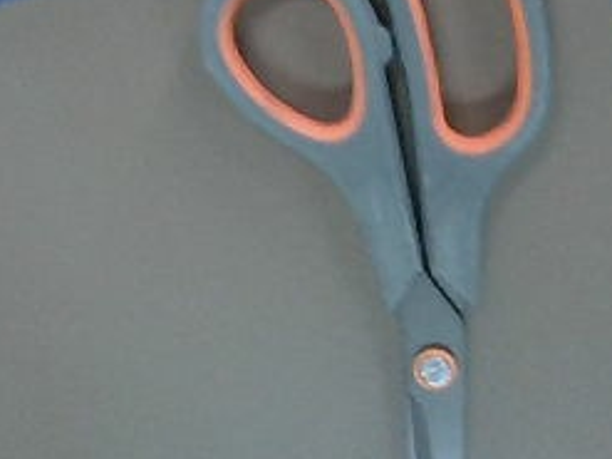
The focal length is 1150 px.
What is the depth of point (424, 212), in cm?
27.1
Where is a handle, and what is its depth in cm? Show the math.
Location: (459, 167)
Opposite edges: (409, 92), (548, 65)
Span in the image = √((548 - 409)² + (92 - 65)²) = 142 px
Real span ≈ 3.2 cm
Depth = focal length · real span / span in the image = 1150 · 3.2 / 142 = 25.9 cm
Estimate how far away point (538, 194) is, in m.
0.277
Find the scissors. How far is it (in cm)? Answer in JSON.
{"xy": [422, 204], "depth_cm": 27.2}
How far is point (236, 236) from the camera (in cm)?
28.6
